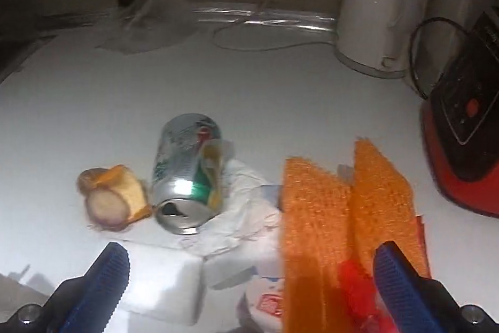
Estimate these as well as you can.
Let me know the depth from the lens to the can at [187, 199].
That's 26.5 centimetres.
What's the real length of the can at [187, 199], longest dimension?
It's 11.7 centimetres long.
